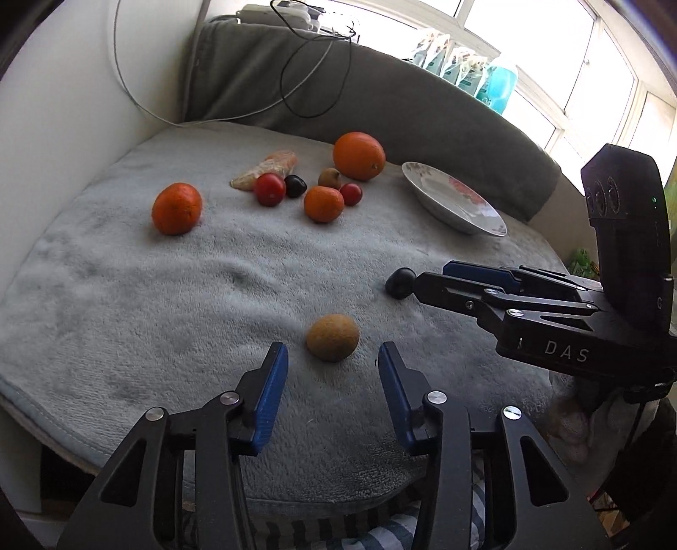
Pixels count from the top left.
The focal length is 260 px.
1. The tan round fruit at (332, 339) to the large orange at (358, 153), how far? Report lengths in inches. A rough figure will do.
Approximately 9 inches.
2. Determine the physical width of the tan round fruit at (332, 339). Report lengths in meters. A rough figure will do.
Approximately 0.03 meters.
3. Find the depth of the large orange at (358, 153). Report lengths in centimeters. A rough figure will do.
Approximately 28 centimeters.
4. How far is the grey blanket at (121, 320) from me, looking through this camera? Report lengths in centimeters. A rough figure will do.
Approximately 11 centimeters.
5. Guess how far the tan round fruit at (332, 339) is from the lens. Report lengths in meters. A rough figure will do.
Approximately 0.13 meters.
